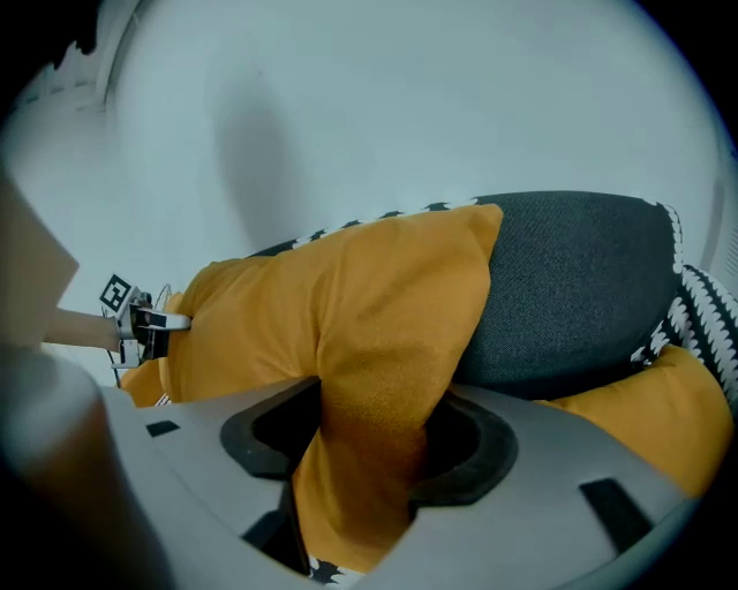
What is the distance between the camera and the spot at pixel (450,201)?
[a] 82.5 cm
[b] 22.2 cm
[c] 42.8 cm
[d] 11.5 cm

[b]

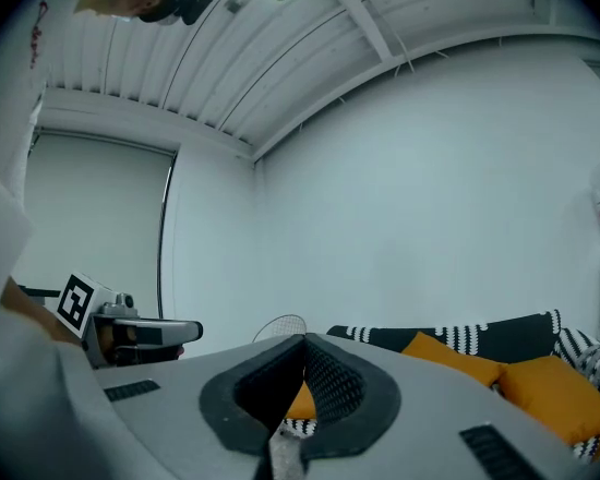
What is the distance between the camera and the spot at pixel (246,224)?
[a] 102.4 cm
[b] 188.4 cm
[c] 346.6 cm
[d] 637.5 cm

[b]

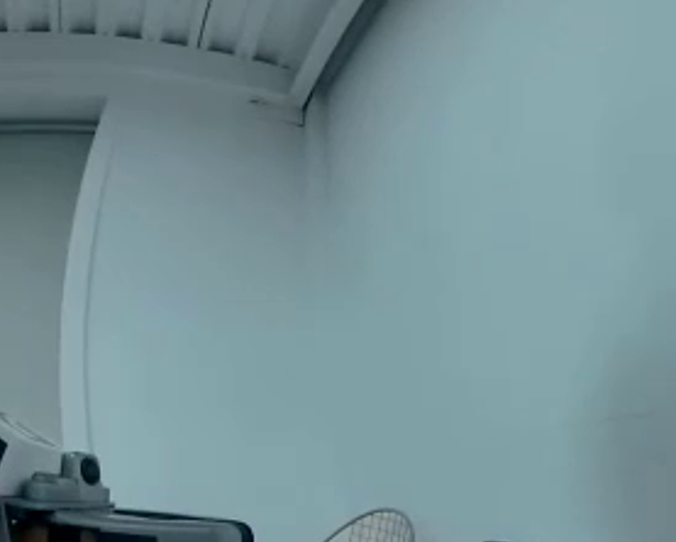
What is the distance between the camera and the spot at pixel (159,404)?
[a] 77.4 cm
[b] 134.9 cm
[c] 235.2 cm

[b]

